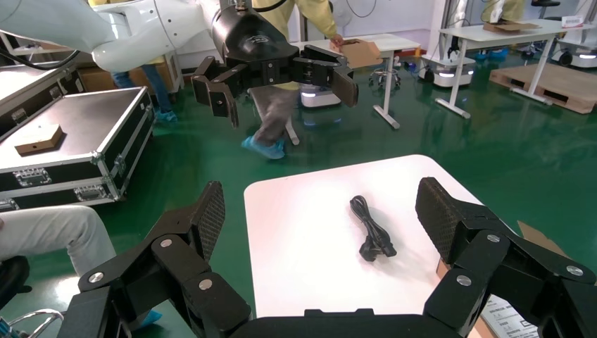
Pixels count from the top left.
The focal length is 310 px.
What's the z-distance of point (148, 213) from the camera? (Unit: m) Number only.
2.00

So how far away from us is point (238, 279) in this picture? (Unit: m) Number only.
1.55

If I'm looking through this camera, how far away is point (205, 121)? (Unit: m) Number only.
3.18

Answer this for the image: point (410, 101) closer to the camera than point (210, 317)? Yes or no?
No

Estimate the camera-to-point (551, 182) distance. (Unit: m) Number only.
2.11

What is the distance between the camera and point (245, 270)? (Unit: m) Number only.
1.60

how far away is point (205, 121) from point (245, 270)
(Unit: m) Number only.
2.01

